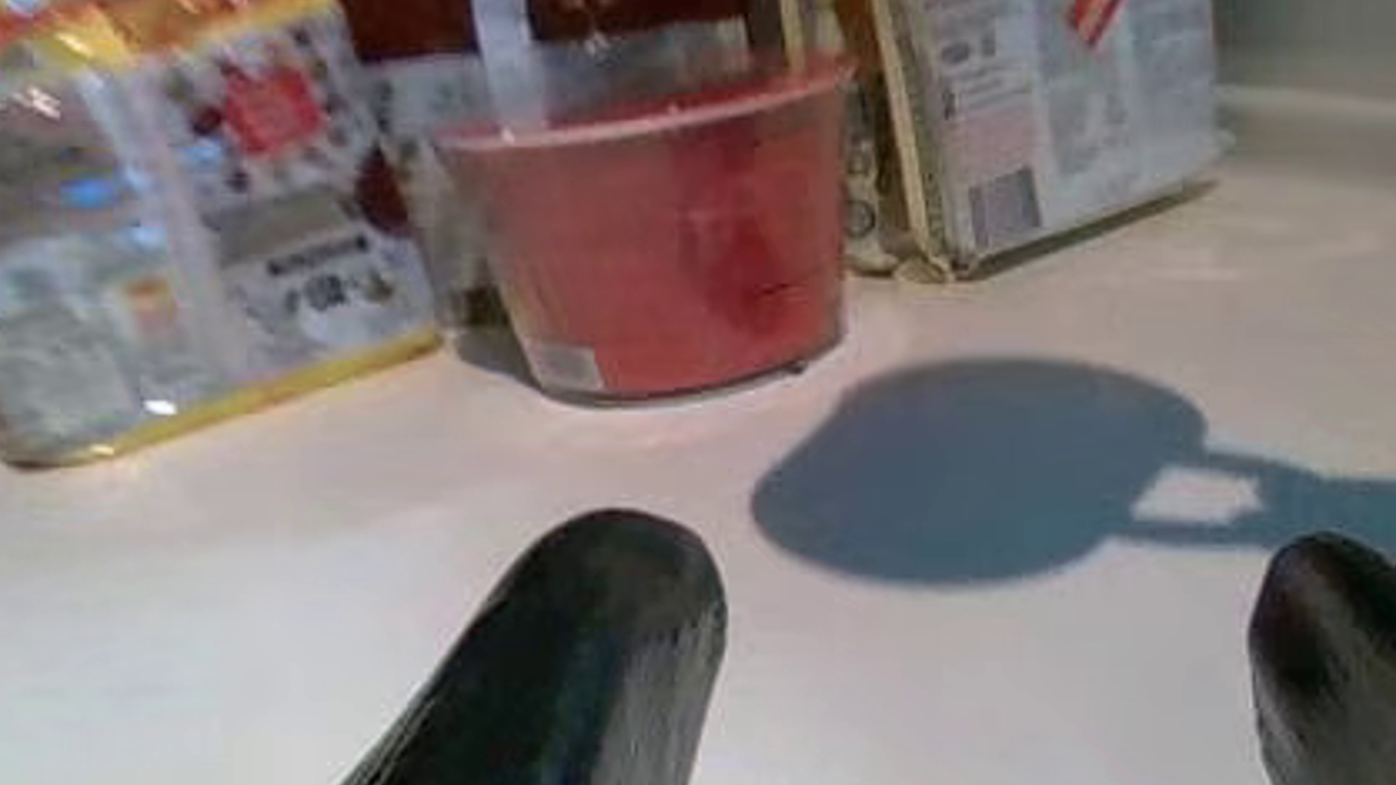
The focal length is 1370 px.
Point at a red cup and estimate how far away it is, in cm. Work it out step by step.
Pixel: (666, 235)
Edge pixels: (495, 276), (839, 209)
Size in pixels = √((839 − 495)² + (276 − 209)²) = 350 px
Real size ≈ 10.8 cm
Depth = focal length × real size ÷ size in pixels = 1370 × 10.8 ÷ 350 = 42.3 cm
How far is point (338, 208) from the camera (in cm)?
45.0
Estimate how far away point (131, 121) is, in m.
0.408
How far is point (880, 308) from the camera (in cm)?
45.6
